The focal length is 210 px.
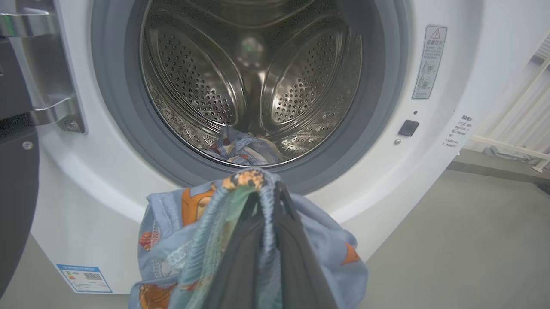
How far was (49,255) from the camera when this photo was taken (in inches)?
12.21

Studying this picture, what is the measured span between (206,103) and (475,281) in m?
0.95

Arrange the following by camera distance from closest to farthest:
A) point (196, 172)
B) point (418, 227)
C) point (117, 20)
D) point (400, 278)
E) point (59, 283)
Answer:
point (117, 20), point (196, 172), point (59, 283), point (400, 278), point (418, 227)

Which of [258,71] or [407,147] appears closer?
[407,147]

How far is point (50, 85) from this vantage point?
0.18m

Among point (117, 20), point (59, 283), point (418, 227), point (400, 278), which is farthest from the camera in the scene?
point (418, 227)

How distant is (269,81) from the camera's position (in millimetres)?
508

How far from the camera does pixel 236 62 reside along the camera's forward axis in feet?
1.56

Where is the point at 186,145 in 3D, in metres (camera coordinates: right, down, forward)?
(-0.135, -0.006, 0.320)

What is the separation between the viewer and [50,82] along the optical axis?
17.6cm

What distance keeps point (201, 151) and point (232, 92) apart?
217 mm

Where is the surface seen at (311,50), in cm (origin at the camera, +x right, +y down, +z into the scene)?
(8.3, -22.3, 46.9)

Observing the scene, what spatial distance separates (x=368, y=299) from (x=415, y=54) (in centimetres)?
56.1

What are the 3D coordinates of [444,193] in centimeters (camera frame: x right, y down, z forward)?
(84.0, 21.9, 101.3)

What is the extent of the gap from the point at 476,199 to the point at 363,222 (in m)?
1.12

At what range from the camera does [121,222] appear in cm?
28.0

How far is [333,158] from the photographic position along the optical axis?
29.7 cm

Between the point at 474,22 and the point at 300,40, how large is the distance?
1.054 feet

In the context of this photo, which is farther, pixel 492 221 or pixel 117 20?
pixel 492 221

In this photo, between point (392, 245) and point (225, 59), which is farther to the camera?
point (392, 245)

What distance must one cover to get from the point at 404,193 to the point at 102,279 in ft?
1.78

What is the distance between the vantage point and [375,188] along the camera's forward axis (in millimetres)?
317

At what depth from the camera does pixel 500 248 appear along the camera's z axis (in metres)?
0.76
